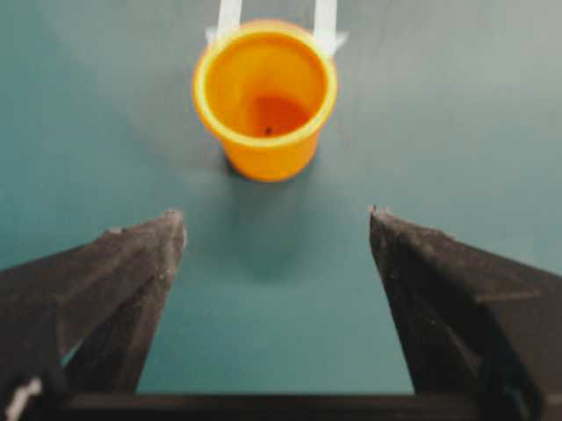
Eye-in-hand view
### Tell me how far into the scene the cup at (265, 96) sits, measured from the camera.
Around 26.6 centimeters.

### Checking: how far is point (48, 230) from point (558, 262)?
Around 23.6 centimeters.

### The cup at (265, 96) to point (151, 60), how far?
Around 7.8 centimeters.

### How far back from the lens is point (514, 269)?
Around 9.6 centimeters.

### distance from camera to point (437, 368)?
Around 11.4 centimeters.

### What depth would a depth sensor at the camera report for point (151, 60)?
Around 30.4 centimeters.

